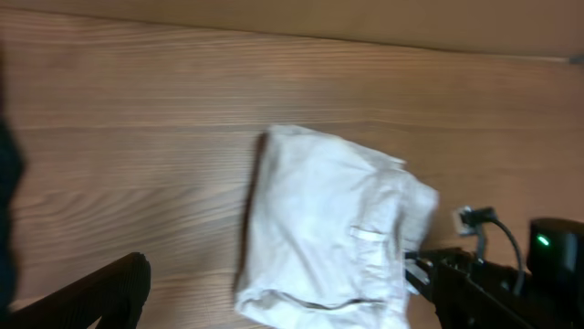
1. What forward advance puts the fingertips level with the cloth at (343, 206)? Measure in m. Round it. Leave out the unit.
0.31
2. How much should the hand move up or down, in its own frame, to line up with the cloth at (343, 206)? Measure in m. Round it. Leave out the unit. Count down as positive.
0.19
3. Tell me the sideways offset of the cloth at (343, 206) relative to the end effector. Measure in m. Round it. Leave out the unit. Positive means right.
0.08
